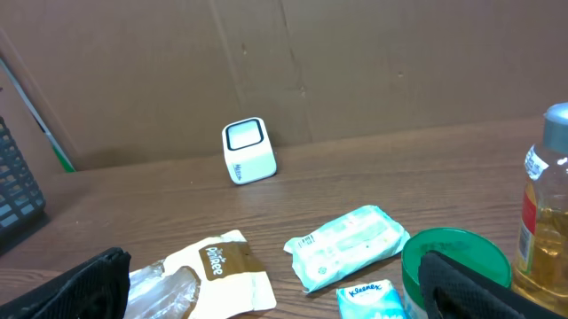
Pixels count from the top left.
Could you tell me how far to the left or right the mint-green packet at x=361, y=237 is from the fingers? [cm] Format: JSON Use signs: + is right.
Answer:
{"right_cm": 8.7}
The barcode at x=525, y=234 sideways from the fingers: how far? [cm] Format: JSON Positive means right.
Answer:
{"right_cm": 18.9}
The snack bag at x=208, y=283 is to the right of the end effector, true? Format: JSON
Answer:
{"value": false}
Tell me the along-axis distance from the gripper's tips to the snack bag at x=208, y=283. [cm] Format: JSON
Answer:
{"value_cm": 14.6}
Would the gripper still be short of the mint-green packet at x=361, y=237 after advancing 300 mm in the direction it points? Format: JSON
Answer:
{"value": false}
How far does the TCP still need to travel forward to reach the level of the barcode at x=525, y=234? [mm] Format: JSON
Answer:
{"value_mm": 106}
